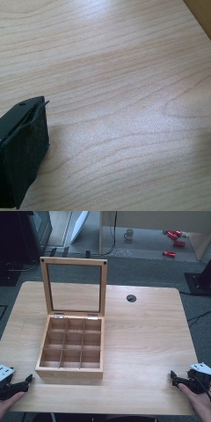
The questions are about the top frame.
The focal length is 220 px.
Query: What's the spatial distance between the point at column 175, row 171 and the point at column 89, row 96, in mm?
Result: Straight-line distance, the point at column 175, row 171 to the point at column 89, row 96: 55 millimetres.
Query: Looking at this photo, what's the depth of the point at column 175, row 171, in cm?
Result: The distance between the lens and the point at column 175, row 171 is 9.6 centimetres.
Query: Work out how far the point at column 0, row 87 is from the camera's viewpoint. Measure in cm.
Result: In camera coordinates, the point at column 0, row 87 has a depth of 11.8 centimetres.
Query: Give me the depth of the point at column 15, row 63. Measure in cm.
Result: The camera sees the point at column 15, row 63 at a depth of 12.5 centimetres.
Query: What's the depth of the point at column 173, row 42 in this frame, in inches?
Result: The camera sees the point at column 173, row 42 at a depth of 5.1 inches.
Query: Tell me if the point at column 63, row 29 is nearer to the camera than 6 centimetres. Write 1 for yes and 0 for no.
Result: 0
